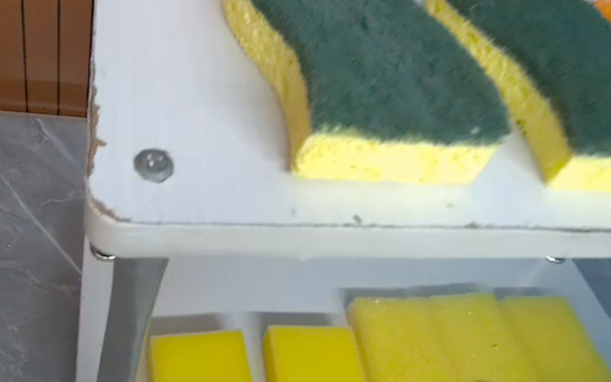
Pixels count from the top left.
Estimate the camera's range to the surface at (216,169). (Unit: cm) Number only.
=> 15.9
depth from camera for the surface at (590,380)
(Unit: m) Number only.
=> 0.514
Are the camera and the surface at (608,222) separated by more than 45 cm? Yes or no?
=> No
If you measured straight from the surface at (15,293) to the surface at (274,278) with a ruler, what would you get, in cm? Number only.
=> 23.6
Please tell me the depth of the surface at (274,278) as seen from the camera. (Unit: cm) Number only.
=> 48.5
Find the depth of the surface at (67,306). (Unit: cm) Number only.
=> 46.9
